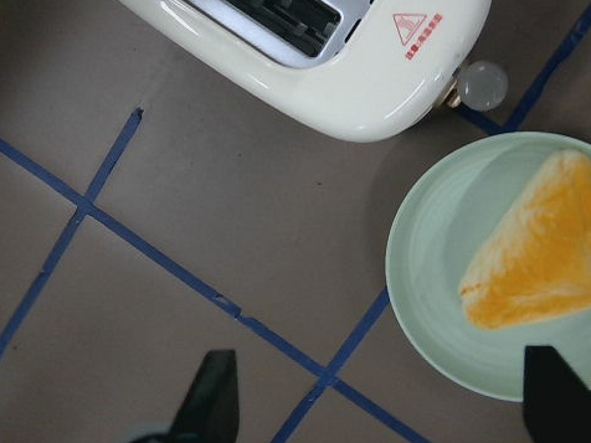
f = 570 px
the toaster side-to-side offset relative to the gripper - 4 millimeters to the left.
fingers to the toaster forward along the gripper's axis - 126 millimeters.
